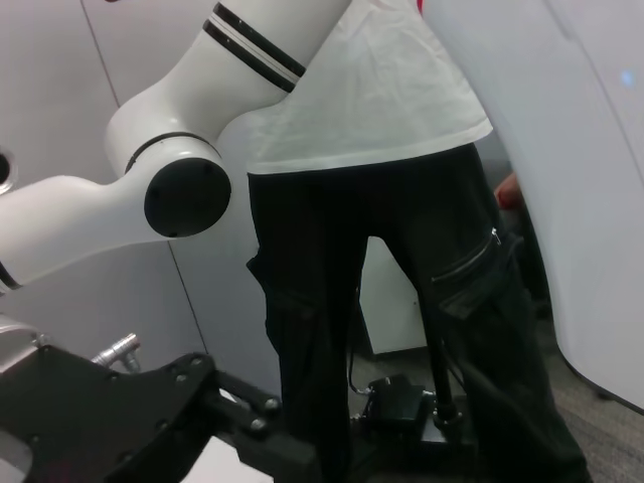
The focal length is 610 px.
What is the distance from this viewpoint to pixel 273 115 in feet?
3.143

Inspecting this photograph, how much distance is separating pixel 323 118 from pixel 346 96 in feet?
0.162

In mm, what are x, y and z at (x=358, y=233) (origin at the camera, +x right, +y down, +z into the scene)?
(81, -19, 1147)

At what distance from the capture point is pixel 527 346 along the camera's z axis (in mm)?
1023

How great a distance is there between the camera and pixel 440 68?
0.882m

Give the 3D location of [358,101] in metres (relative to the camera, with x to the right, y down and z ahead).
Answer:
(0.064, -0.211, 0.905)

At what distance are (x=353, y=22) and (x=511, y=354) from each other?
0.588 meters

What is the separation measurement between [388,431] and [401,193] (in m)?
0.870

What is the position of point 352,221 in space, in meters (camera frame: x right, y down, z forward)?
(0.068, -0.041, 1.116)

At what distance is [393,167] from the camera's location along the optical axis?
0.980 metres

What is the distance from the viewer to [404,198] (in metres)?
1.000

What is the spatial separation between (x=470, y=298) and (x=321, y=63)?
443mm

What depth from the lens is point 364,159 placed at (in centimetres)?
93.0

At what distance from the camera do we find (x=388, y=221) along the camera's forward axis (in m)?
1.047

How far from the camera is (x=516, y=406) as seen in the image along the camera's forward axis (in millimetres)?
1048

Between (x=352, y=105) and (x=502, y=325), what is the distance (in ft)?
1.430

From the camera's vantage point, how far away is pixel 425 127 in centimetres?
90.3

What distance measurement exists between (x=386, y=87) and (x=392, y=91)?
11 mm
